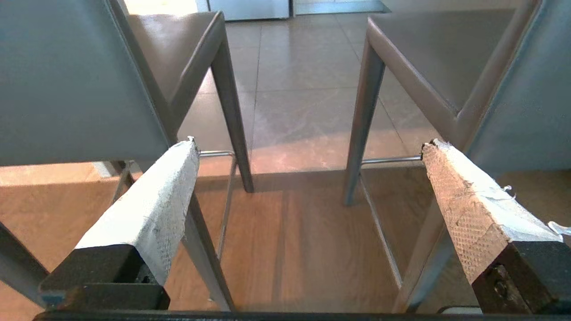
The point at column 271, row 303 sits 29 in from the camera.
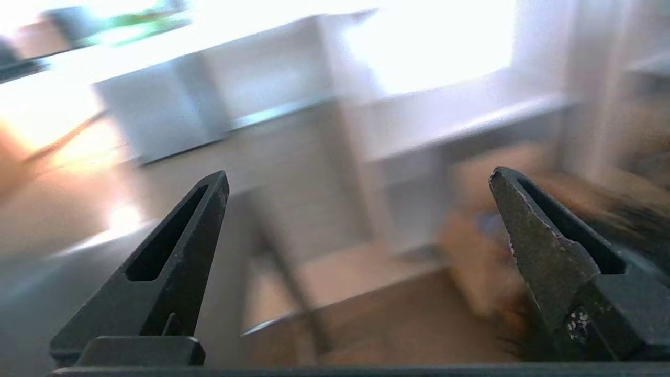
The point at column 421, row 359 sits 33 in from the camera.
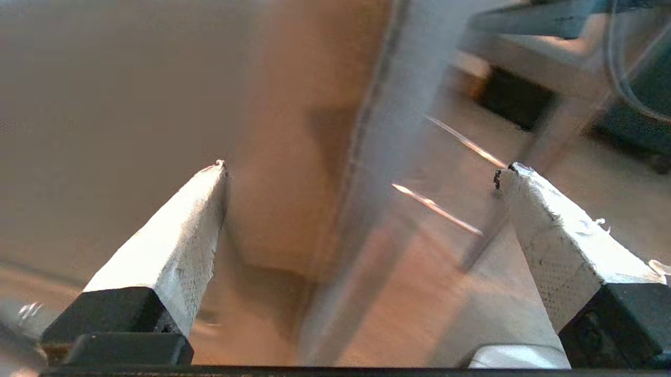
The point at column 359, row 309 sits 33 in from the camera.
